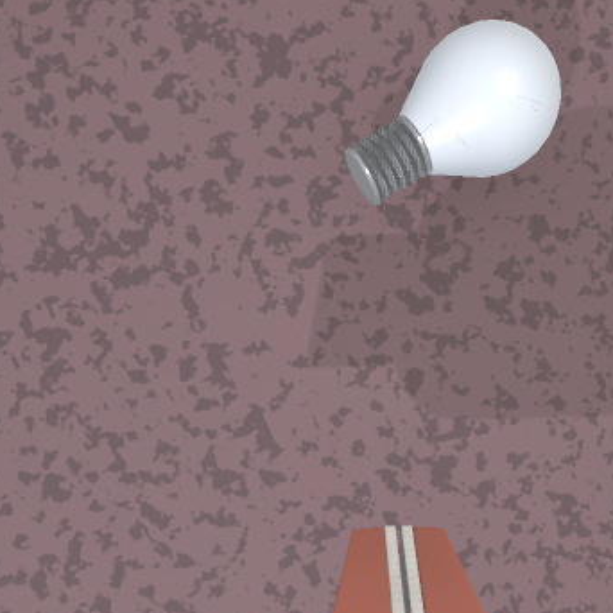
**Question:** checking depth order, the bulb at pixel (465, 112) or pixel (518, 257) nearer the camera?
**Answer:** The bulb at pixel (465, 112), by the look of it.

**Question:** Quick check: how far is the bulb at pixel (465, 112) from pixel (518, 257)?
**Answer:** Best guess: 41 mm.

**Question:** Would you say pixel (337, 160) sits under 80 mm away from the camera?
**Answer:** Nope.

**Question:** Give me the range from the camera to pixel (76, 303).
**Answer:** I'd estimate 152 mm.

